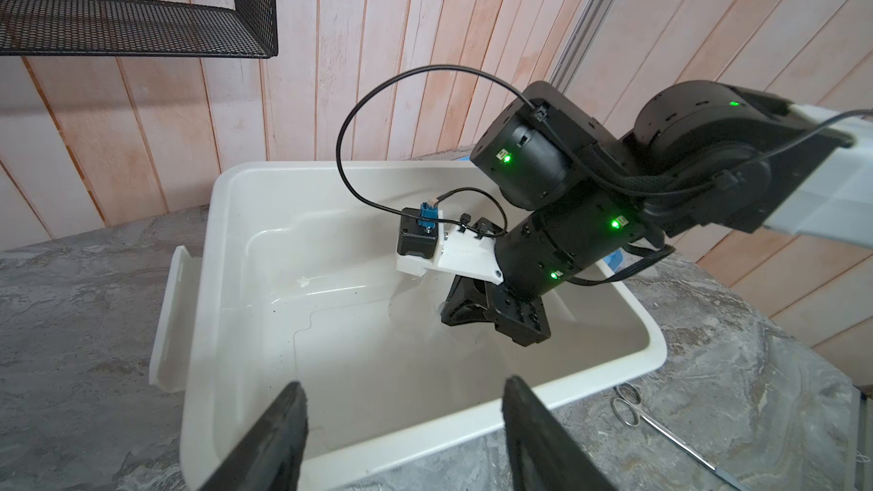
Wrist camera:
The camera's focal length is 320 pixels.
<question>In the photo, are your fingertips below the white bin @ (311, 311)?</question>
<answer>yes</answer>
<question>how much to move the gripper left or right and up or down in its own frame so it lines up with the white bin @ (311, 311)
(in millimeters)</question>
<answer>104 mm to the left, then 182 mm down</answer>
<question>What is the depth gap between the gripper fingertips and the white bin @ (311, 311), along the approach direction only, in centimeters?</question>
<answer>23.1 cm</answer>
